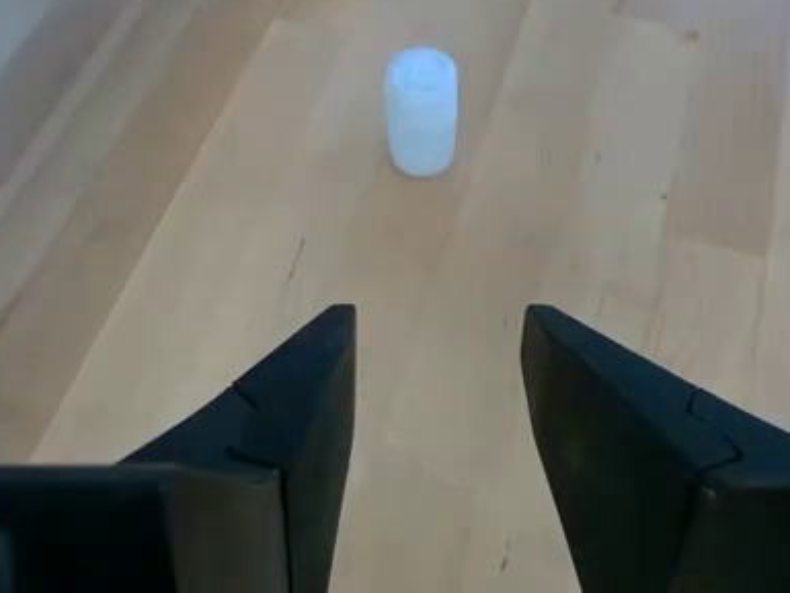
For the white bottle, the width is 3.3 centimetres.
